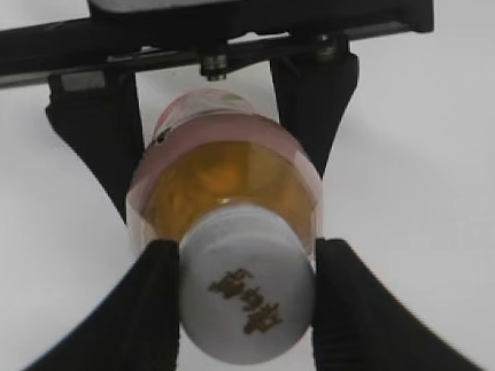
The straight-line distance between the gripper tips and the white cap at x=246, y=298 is 0.3 cm.
